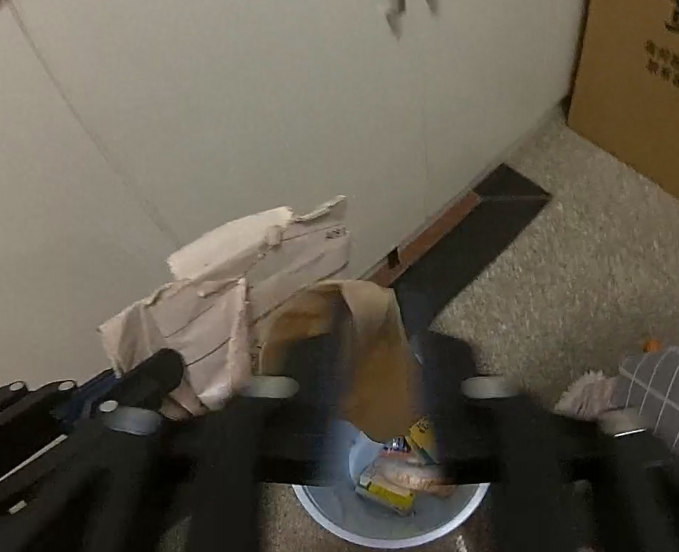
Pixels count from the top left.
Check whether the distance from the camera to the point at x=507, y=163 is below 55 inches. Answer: yes
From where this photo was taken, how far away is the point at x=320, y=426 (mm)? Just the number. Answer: 75
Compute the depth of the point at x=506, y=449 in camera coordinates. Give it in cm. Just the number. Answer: 6.3
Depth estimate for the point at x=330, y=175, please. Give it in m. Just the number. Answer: 0.575
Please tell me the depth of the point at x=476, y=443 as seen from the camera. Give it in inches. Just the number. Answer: 2.7
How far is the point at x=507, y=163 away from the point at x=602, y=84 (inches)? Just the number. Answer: 11.7
